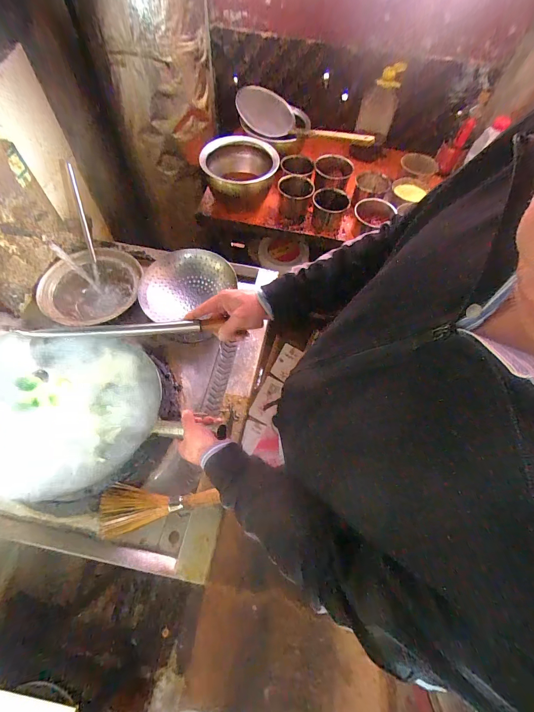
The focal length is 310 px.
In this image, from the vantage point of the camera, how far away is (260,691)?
110.1 centimetres

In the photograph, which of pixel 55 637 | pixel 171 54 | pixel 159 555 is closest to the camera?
pixel 159 555

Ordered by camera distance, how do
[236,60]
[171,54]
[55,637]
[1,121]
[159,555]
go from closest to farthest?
[159,555]
[1,121]
[171,54]
[55,637]
[236,60]

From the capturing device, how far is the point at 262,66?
1363mm

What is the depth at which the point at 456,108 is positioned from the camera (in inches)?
51.57

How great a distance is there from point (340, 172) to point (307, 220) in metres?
0.259

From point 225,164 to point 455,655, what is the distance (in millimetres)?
1391

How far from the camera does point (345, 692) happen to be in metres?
1.113

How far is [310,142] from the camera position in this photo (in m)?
1.200

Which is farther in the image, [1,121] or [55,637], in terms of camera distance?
[55,637]

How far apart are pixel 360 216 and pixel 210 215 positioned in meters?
0.585

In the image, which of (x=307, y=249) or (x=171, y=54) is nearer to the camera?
(x=171, y=54)

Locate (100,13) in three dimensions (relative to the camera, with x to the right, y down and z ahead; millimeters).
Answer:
(-423, -869, 778)

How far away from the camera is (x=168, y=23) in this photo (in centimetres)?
91.7

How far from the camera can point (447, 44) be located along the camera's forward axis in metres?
1.193

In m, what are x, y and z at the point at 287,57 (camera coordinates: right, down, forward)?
(0.089, -1.331, 1.367)

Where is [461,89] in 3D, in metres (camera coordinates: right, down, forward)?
(0.797, -1.090, 1.257)

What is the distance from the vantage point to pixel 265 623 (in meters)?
1.198

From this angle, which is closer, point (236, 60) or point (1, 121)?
point (1, 121)

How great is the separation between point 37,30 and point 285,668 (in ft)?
7.013

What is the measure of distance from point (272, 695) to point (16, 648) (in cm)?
89.9

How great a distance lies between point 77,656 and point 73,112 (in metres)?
1.894

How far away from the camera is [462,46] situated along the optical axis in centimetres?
120.4
